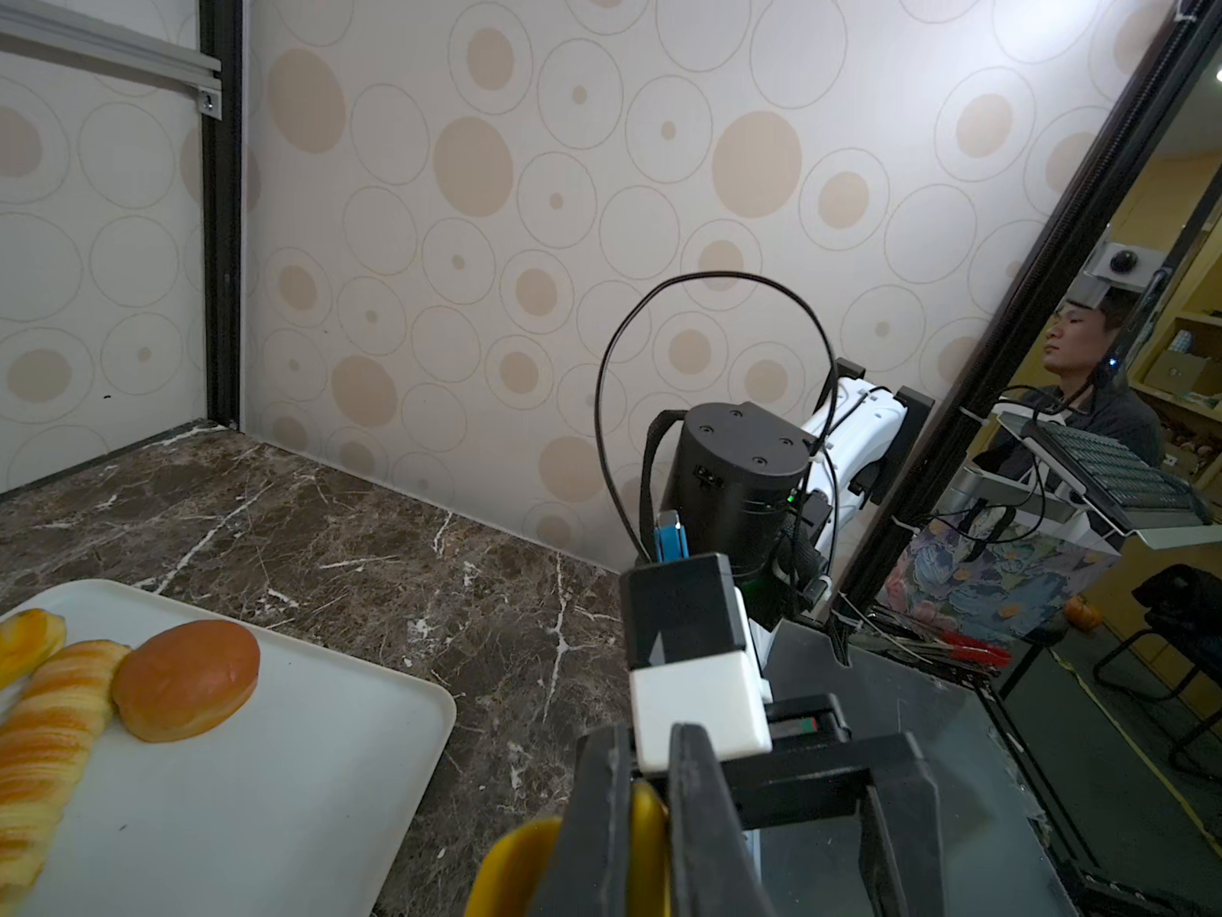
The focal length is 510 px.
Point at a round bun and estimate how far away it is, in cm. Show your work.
Pixel: (189, 676)
Endpoints: (164, 631), (213, 727)
Size in pixels = √((213 − 164)² + (727 − 631)²) = 108 px
Real size ≈ 8.7 cm
Depth = focal length × real size ÷ size in pixels = 510 × 8.7 ÷ 108 = 41.1 cm
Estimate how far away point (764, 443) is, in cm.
23.9
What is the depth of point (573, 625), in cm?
65.4
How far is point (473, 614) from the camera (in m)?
0.616
